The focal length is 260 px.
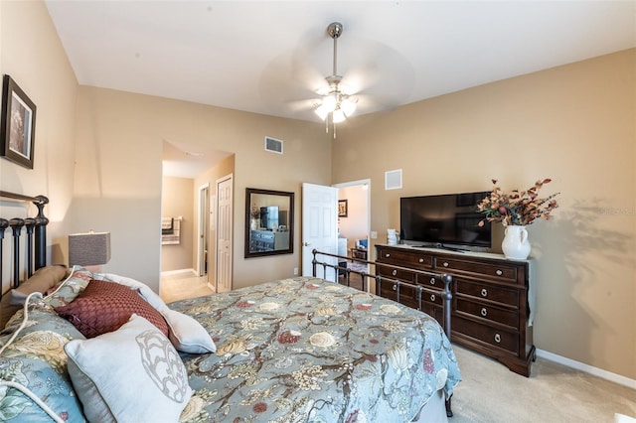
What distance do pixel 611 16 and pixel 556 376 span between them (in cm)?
310

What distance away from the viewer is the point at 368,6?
2.00m

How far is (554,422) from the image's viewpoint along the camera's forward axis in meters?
1.86

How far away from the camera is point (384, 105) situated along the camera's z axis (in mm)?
3906

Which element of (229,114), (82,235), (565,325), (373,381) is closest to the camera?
(373,381)

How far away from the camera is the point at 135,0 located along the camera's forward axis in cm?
194

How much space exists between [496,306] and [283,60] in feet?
10.9

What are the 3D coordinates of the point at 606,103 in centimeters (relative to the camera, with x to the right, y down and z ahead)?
(274, -102, 245)

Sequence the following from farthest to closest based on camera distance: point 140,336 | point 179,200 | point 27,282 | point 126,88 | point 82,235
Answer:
point 179,200
point 126,88
point 82,235
point 27,282
point 140,336

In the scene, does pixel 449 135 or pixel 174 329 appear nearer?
pixel 174 329

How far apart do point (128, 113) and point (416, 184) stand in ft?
13.1

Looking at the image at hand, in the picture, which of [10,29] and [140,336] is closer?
[140,336]

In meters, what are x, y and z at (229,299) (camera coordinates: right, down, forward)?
(-0.71, 0.70, 2.07)

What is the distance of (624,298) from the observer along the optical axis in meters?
2.33

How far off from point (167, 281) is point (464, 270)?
5765 millimetres

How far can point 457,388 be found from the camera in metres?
2.20

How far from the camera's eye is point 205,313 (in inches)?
70.4

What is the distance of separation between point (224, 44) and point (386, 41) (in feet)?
4.98

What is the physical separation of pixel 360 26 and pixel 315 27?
1.25 feet

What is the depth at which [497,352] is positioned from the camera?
2574 mm

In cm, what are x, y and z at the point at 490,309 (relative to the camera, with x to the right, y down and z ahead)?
(176, 100, 263)

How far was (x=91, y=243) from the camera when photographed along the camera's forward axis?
7.20 ft

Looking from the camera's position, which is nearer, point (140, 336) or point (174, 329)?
point (140, 336)
